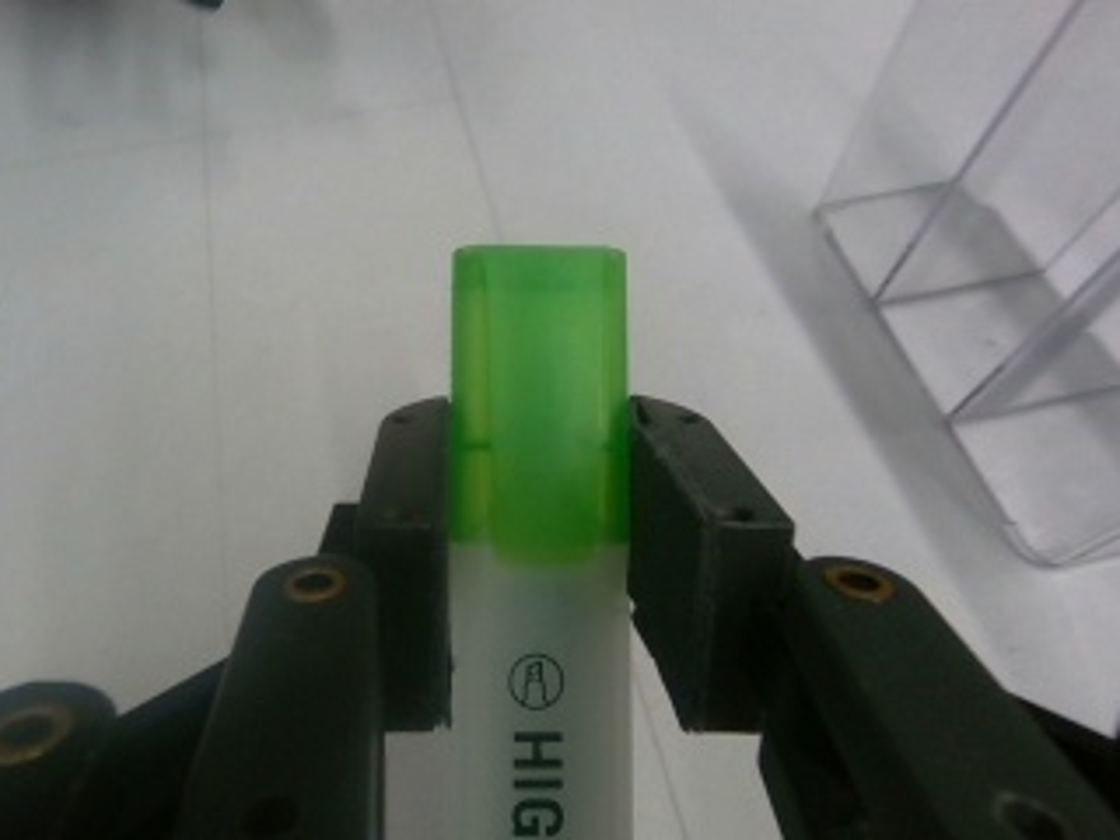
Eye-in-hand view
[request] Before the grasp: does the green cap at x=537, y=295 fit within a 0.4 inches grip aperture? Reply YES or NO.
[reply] NO
